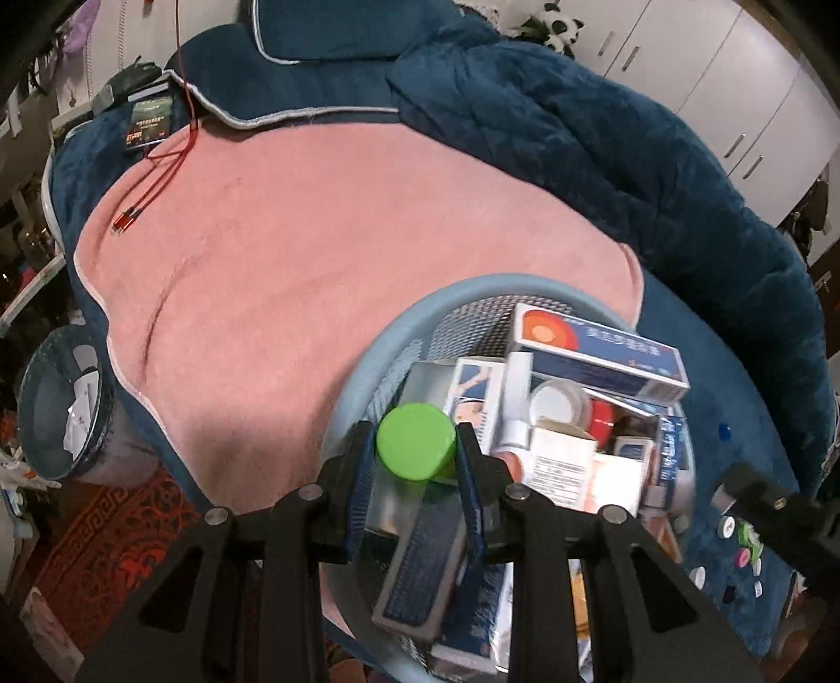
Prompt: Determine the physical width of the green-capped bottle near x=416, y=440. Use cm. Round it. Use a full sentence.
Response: The real width of the green-capped bottle near x=416, y=440 is roughly 3 centimetres.

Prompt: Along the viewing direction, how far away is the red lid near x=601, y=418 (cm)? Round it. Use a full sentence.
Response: The camera sees the red lid near x=601, y=418 at a depth of 16 centimetres.

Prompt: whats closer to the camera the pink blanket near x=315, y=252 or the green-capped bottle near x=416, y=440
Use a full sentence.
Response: In this photo, of the pink blanket near x=315, y=252 and the green-capped bottle near x=416, y=440, the one closer to the camera is the green-capped bottle.

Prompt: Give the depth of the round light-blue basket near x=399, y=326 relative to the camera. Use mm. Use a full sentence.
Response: From the lens, the round light-blue basket near x=399, y=326 is about 145 millimetres away.

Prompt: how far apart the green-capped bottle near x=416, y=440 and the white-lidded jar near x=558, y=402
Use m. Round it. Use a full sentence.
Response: The straight-line distance between the green-capped bottle near x=416, y=440 and the white-lidded jar near x=558, y=402 is 0.10 metres.

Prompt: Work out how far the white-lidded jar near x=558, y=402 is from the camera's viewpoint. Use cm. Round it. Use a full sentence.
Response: The white-lidded jar near x=558, y=402 is at a depth of 17 centimetres.

